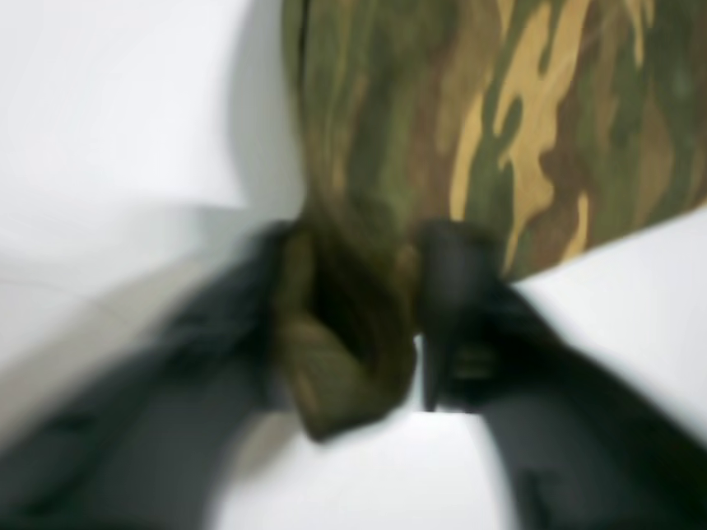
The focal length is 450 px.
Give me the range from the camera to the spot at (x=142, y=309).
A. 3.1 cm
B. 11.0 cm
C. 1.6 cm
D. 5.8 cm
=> B. 11.0 cm
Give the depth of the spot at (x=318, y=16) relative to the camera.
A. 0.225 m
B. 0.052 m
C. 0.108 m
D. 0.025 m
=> C. 0.108 m
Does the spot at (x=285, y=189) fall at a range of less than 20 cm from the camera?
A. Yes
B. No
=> A. Yes
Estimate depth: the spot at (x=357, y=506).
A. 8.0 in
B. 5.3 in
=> B. 5.3 in
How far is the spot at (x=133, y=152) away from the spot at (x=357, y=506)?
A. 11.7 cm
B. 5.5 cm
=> A. 11.7 cm
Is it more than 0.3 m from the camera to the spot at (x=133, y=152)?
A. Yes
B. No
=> B. No
